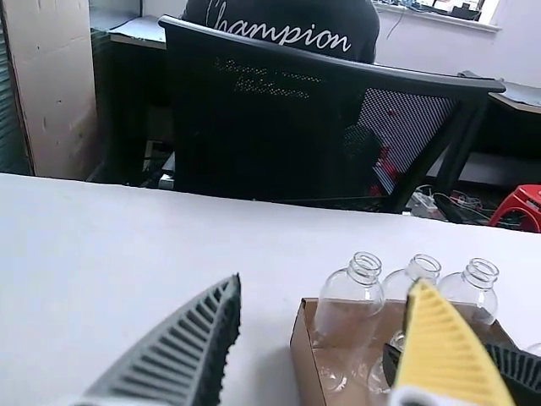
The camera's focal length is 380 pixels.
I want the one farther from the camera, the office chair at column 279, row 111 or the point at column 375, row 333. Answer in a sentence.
The office chair at column 279, row 111 is the farther one.

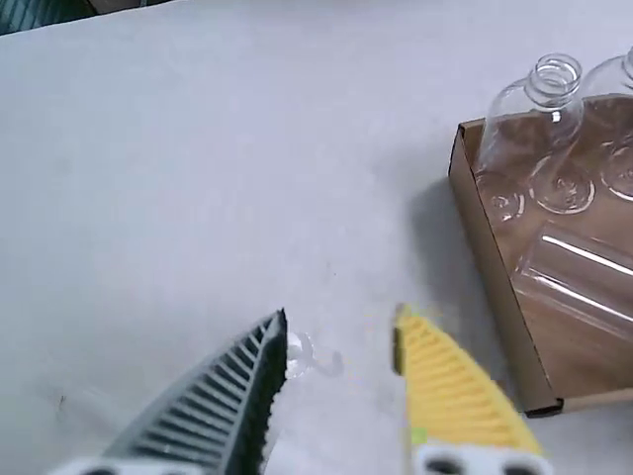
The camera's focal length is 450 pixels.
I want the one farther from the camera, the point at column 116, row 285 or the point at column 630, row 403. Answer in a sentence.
The point at column 116, row 285 is the farther one.

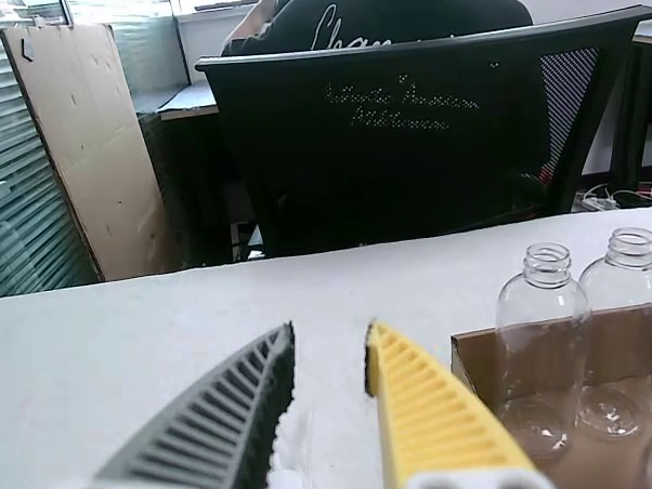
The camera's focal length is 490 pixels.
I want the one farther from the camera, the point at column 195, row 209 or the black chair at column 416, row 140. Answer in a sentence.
The point at column 195, row 209 is the farther one.

